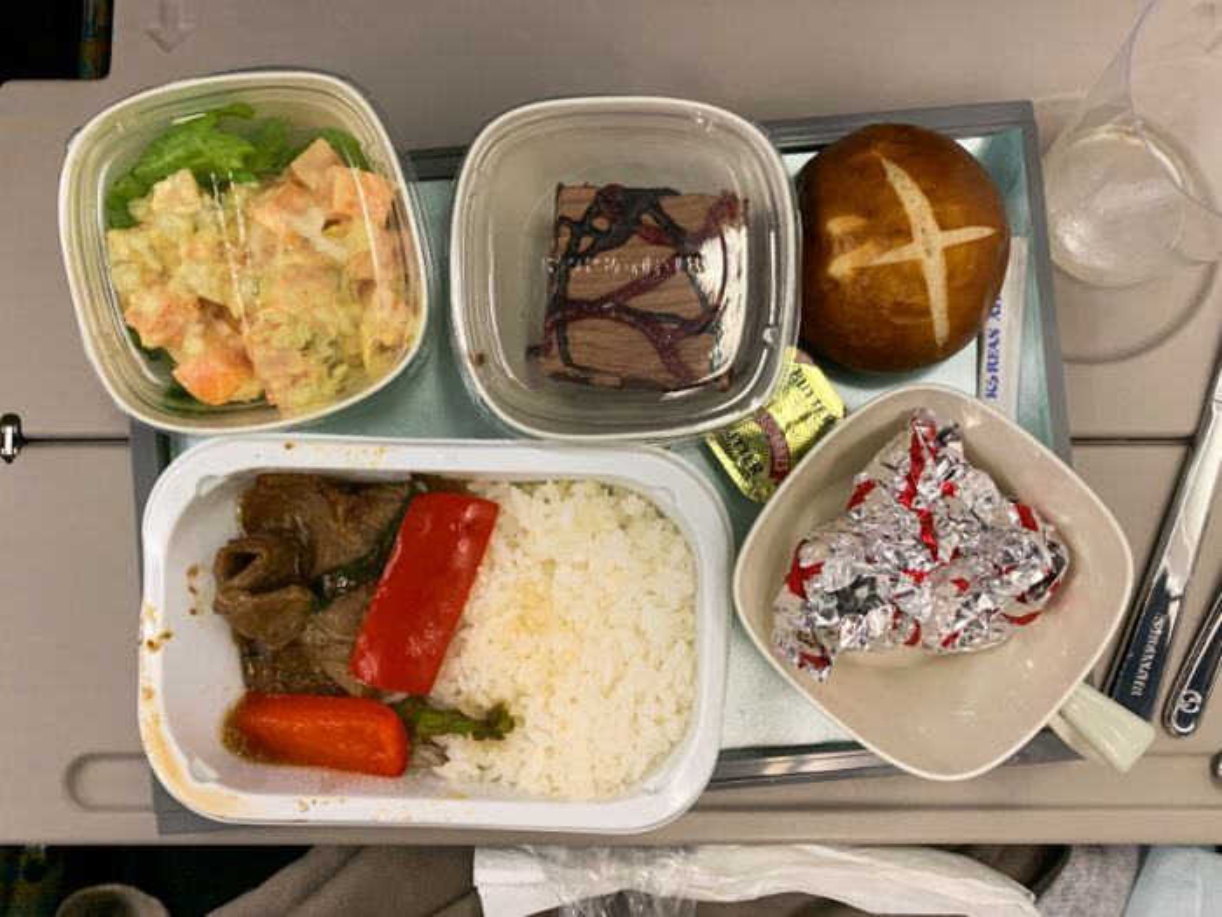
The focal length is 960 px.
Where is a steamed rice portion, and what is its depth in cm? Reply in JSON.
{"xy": [575, 643], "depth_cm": 28.5}
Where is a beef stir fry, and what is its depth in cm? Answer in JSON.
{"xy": [346, 603], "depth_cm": 28.5}
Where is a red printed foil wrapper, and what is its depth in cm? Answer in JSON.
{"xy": [917, 561], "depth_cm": 24.3}
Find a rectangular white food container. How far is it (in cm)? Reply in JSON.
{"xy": [412, 797], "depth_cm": 26.5}
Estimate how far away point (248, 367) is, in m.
0.262
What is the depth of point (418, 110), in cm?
30.2
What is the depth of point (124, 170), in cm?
26.4
